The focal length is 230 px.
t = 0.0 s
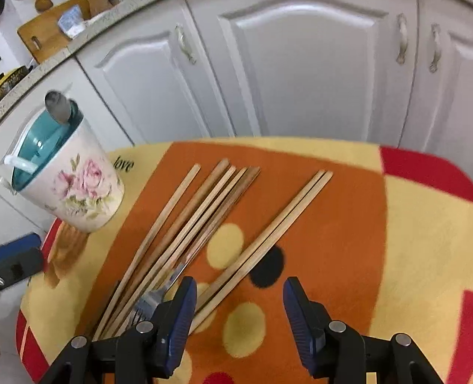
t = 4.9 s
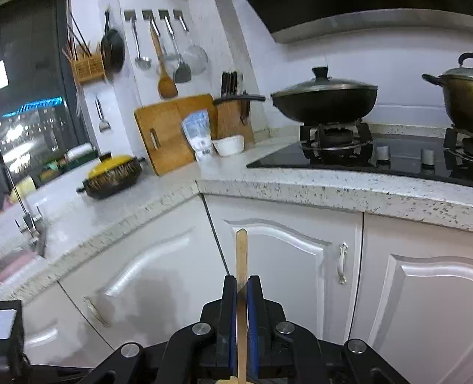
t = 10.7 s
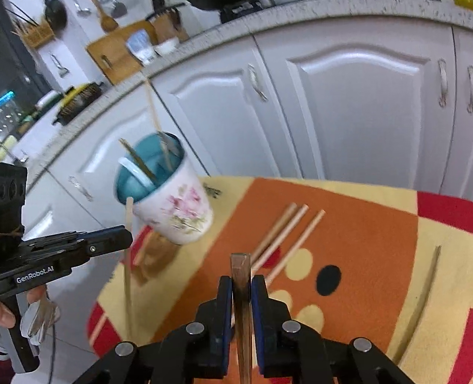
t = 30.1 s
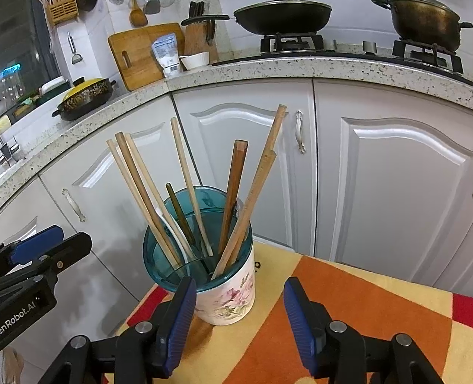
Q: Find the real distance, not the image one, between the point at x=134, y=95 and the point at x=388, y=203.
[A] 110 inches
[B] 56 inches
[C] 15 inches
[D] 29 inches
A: D
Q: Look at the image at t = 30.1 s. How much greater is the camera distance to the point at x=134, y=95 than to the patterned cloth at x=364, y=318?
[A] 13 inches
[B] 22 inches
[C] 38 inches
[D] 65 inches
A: A
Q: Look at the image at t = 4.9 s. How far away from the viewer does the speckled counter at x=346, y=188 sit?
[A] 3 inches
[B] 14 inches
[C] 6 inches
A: B
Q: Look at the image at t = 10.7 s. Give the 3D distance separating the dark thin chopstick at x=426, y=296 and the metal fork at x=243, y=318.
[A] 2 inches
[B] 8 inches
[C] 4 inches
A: B
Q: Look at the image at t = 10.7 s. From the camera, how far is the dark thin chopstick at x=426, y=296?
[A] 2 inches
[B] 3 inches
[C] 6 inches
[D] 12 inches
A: C
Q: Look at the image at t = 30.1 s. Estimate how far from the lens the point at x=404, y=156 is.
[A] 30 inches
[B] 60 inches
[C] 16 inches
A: C
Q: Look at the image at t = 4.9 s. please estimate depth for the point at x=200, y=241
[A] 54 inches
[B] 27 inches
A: B
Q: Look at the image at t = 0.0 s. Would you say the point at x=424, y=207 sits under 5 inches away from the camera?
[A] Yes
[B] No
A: B
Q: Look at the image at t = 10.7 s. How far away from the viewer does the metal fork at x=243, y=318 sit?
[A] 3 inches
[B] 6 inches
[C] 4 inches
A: C
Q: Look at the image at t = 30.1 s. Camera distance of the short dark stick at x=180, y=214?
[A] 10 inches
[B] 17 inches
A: A
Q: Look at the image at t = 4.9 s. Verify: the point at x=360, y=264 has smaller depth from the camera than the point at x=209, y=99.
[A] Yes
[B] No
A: A
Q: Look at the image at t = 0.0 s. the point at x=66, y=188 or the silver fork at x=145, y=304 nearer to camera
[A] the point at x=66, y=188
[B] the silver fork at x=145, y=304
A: B
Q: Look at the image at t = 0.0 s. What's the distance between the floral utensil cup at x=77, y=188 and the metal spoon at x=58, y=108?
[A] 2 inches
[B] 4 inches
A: B
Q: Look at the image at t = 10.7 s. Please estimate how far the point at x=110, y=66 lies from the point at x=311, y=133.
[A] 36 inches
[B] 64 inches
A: A
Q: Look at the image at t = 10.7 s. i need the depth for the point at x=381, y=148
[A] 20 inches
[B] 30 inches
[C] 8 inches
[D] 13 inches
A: A
